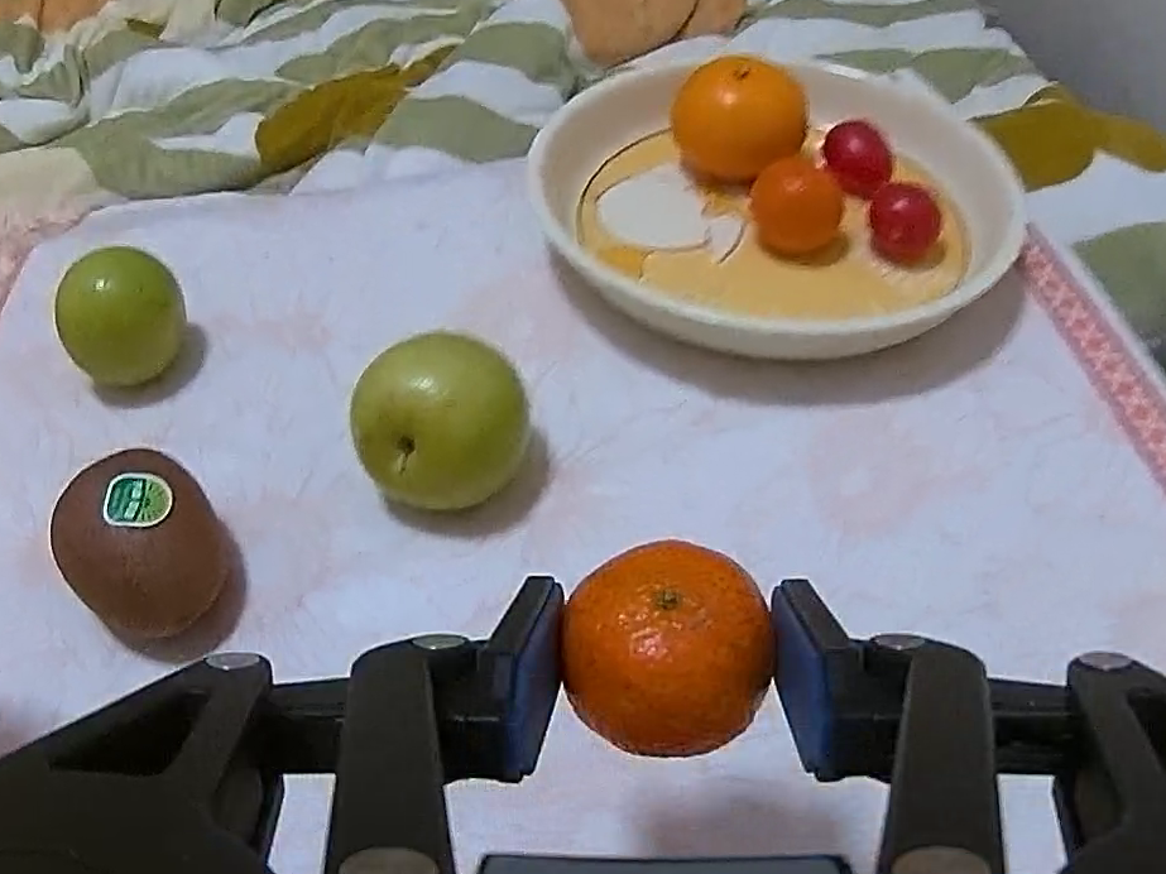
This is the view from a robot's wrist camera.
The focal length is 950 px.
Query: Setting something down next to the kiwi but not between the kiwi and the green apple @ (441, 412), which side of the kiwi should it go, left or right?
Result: left
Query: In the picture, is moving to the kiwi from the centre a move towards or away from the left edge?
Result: towards
